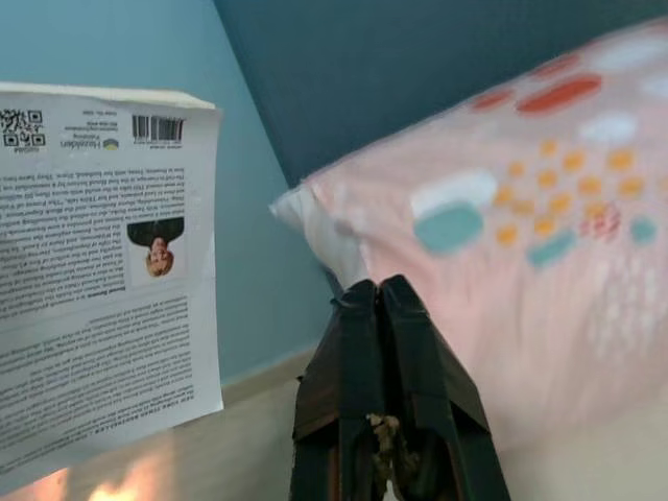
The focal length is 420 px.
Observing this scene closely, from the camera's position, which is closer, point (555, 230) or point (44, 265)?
point (44, 265)

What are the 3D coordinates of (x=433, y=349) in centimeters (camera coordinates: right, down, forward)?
(1.8, 1.9, 7.5)

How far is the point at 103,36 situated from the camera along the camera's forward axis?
0.54 meters

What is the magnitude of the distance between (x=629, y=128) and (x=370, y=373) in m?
0.36

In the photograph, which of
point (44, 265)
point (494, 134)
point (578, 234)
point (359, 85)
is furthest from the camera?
point (359, 85)

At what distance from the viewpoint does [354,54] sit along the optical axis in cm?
54.4

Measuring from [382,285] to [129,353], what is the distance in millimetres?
199

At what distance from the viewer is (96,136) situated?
20.2cm

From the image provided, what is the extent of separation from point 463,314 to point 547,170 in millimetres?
135

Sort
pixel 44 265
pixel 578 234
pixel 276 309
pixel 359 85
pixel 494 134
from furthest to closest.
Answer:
1. pixel 276 309
2. pixel 359 85
3. pixel 494 134
4. pixel 578 234
5. pixel 44 265

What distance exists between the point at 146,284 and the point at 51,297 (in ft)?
0.15

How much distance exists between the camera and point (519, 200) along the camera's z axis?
32.4 cm

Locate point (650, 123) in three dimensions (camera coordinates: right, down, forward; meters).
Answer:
(0.244, -0.091, 0.322)

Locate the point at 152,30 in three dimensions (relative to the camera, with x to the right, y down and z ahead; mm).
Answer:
(-230, -274, 545)

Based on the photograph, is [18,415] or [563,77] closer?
[18,415]

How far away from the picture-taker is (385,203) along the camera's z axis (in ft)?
1.28

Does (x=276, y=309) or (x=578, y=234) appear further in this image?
(x=276, y=309)

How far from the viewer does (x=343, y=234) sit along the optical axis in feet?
1.36

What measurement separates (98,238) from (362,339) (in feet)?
0.61

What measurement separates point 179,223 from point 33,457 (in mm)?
143

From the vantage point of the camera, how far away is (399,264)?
33.6 cm

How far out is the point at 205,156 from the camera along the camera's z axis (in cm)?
23.9

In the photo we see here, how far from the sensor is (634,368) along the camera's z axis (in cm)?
29.5
